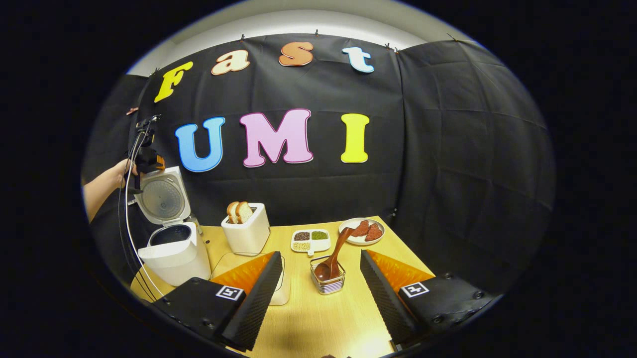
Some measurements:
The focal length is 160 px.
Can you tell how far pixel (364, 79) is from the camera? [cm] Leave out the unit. 78.8
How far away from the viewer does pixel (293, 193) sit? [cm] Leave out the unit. 87.9
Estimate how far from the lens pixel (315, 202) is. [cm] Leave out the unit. 91.8
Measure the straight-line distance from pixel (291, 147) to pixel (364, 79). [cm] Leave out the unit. 68.9
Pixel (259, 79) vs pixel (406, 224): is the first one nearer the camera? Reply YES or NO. YES
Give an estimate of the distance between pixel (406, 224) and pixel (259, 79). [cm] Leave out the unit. 139.2
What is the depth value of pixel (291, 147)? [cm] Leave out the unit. 81.3
